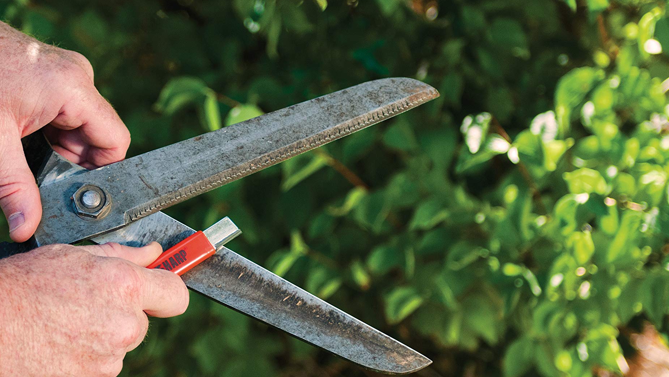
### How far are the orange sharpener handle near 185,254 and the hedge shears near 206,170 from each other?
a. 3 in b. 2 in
b. 2 in

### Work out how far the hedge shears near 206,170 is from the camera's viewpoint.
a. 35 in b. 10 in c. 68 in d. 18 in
d. 18 in

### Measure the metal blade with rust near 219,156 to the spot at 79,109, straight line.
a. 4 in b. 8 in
a. 4 in

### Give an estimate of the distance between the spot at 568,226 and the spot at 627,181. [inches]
2 in

